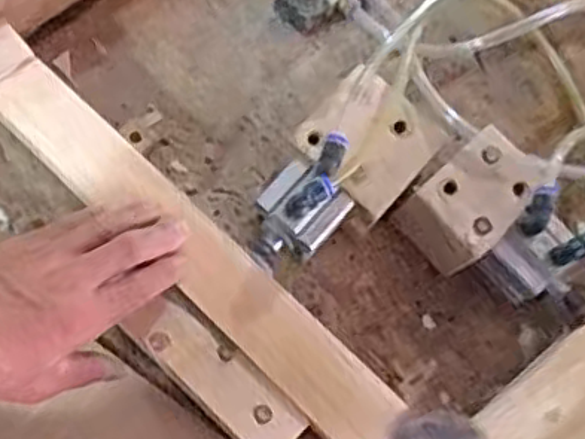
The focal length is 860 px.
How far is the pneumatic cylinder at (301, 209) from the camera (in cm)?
58.3
